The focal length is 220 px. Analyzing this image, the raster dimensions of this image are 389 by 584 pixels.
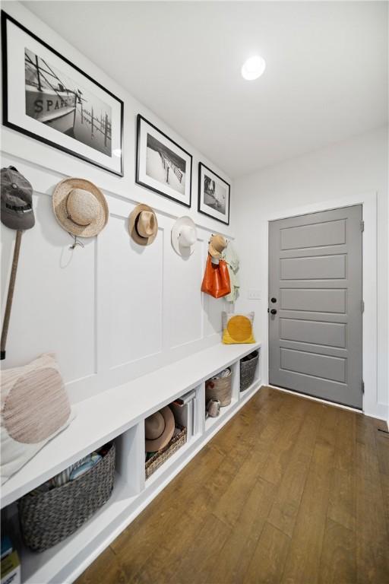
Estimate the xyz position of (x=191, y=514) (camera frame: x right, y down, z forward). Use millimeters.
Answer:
(-18, 1166, 1146)

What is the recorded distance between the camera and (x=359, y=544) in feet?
3.35

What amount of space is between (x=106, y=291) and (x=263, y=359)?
199 cm

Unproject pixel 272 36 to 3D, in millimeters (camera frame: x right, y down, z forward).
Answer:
(455, -1488, 1275)

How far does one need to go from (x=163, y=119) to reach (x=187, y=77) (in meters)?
0.42

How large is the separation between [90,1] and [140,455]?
2390 mm

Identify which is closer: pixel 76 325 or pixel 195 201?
pixel 76 325

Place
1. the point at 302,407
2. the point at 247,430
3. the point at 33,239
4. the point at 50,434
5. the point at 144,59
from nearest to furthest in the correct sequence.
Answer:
the point at 50,434
the point at 33,239
the point at 144,59
the point at 247,430
the point at 302,407

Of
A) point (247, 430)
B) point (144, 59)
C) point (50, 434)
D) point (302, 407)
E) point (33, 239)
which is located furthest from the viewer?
point (302, 407)

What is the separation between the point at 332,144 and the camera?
7.27 feet

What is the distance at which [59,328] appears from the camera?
125cm

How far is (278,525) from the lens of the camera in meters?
1.10

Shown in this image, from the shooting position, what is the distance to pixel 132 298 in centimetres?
164

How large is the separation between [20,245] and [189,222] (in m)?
1.41

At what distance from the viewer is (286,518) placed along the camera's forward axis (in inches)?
44.5

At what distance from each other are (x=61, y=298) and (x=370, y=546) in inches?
77.2

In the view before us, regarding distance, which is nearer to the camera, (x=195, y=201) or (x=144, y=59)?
(x=144, y=59)

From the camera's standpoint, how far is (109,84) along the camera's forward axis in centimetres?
150

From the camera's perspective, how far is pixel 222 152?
7.73 ft

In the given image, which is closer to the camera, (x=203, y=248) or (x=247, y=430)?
(x=247, y=430)

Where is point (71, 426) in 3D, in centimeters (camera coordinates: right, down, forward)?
(-62, 67, 109)

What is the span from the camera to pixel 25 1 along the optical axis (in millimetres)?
1095

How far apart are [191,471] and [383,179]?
2.85 m
